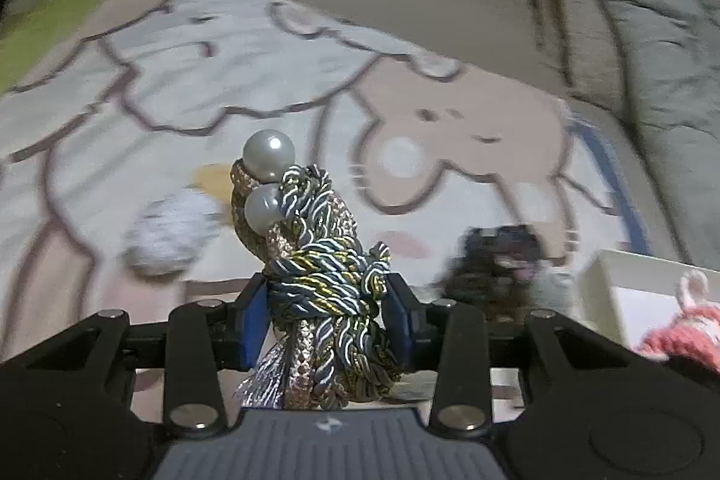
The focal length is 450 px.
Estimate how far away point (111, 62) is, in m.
0.449
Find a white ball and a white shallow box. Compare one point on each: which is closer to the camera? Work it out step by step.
White ball: pixel (262, 213), depth ≈ 14.7 cm
White shallow box: pixel (627, 293), depth ≈ 40.5 cm
Depths: 14.7 < 40.5
Closer: white ball
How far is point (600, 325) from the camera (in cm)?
34.6
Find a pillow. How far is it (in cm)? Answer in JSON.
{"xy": [593, 62], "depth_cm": 77.0}
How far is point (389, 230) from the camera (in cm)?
40.0
